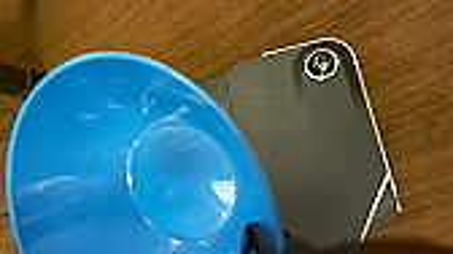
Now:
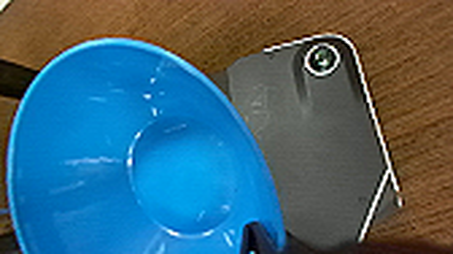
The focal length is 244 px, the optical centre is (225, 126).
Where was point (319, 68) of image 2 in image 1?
[319, 74]
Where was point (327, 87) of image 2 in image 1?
[327, 93]
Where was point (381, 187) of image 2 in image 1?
[381, 190]
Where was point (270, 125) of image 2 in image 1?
[270, 129]
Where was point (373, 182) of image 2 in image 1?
[373, 185]
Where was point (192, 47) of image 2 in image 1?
[192, 50]
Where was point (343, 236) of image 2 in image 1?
[342, 241]
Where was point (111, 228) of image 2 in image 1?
[111, 234]
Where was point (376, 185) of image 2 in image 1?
[376, 187]
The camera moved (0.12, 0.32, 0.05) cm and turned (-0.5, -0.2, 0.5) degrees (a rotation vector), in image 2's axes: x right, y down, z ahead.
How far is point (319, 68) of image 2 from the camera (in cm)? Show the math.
In image 1: (319, 74)
Lens distortion: small
Without the rotation = (319, 74) rotated by (0.5, 0.2, -0.5) degrees = (320, 71)
Parallax in y = 71 - 68 = 3 px, too small to triangulate
Estimated depth ≈ 41.9 cm
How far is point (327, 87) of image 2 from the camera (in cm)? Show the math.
In image 1: (327, 93)
Lens distortion: small
Without the rotation = (327, 93) rotated by (0.5, 0.2, -0.5) degrees = (328, 90)
Parallax in y = 90 - 87 = 3 px, too small to triangulate
Estimated depth ≈ 41.3 cm
